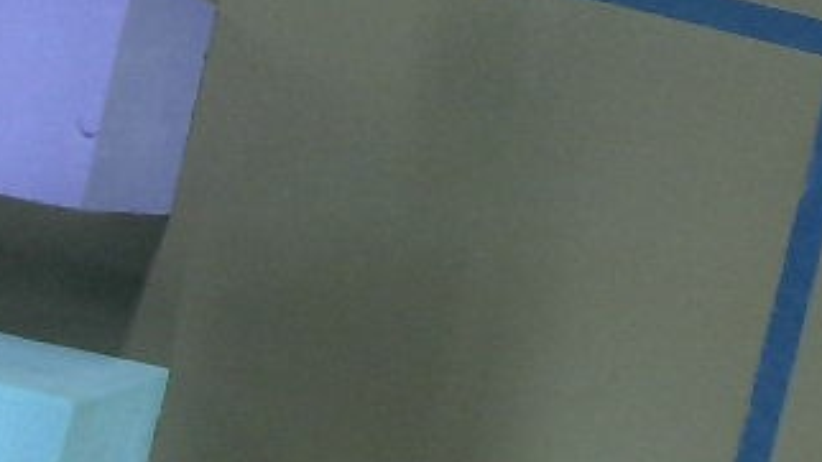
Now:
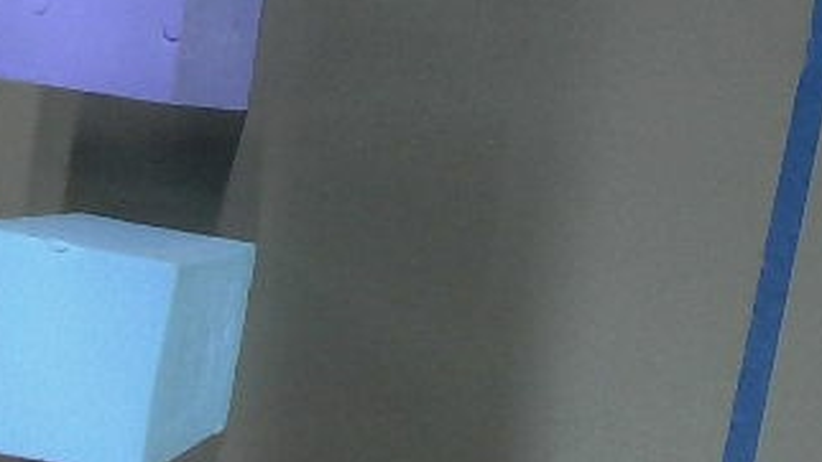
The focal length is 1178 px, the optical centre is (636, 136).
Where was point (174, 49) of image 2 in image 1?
[90, 144]
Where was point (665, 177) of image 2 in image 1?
[644, 310]
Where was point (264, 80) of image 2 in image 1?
[192, 182]
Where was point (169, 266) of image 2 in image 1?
[64, 401]
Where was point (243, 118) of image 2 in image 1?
[165, 225]
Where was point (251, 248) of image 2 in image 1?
[163, 375]
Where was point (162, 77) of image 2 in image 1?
[71, 176]
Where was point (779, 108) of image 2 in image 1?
[775, 238]
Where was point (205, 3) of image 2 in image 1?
[131, 93]
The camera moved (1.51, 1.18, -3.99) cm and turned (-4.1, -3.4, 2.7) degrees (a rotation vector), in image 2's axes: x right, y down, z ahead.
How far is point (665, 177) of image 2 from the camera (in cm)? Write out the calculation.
In image 1: (644, 310)
Lens distortion: small
Without the rotation = (644, 310) rotated by (4.1, 3.4, -2.7) degrees = (720, 223)
Shift in x = 720 - 665 = 55 px
Pixels from centre = 720 - 636 = 84 px
Depth = (focal length * move right - pixels from centre * move ahead) / shift = (1178 * 1.51 - 84 * (-3.99)) / 55 = (1778.78 - (-335.16)) / 55 = 2113.94 / 55 = 38.4 cm
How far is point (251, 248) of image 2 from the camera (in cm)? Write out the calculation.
In image 1: (163, 375)
Lens distortion: small
Without the rotation = (163, 375) rotated by (4.1, 3.4, -2.7) degrees = (257, 304)
Shift in y = 304 - 248 = 56 px
Pixels from centre = 304 - 136 = 168 px
Depth = (focal length * move down - pixels from centre * move ahead) / shift = (1178 * 1.18 - 168 * (-3.99)) / 56 = (1390.04 - (-670.32)) / 56 = 2060.36 / 56 = 36.8 cm
